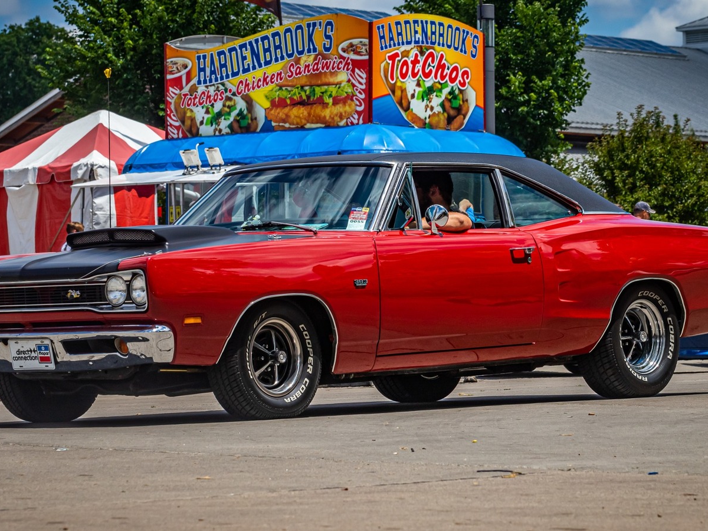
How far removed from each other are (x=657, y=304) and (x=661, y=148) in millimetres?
27653

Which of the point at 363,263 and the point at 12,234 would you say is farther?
the point at 12,234

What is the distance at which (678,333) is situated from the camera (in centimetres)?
987

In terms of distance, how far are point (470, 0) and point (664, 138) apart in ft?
33.2

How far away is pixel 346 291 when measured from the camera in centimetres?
807

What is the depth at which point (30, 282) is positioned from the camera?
302 inches

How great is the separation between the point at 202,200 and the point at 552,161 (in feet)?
118

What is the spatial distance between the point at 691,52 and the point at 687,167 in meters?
32.1

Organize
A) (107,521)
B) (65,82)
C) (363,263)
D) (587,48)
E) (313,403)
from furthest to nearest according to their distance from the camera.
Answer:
1. (587,48)
2. (65,82)
3. (313,403)
4. (363,263)
5. (107,521)

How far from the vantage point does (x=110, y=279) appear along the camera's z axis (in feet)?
24.5

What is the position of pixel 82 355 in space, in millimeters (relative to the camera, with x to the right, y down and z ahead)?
(-1453, 482, 7503)

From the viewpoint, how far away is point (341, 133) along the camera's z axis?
64.1 feet

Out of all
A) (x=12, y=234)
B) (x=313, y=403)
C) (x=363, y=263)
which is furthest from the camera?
(x=12, y=234)

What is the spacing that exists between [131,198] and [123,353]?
16071 mm

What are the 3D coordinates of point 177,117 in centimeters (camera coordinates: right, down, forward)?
(-294, -246, 2327)

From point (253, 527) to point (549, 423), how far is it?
3.49 meters

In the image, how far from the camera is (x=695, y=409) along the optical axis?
28.7 feet

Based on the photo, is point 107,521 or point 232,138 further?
point 232,138

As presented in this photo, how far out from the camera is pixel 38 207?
23.8 meters

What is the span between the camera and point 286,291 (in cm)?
782

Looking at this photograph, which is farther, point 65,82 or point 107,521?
point 65,82

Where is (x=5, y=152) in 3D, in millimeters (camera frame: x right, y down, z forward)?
(-6344, -2054, 25425)

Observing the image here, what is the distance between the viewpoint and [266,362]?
802 centimetres
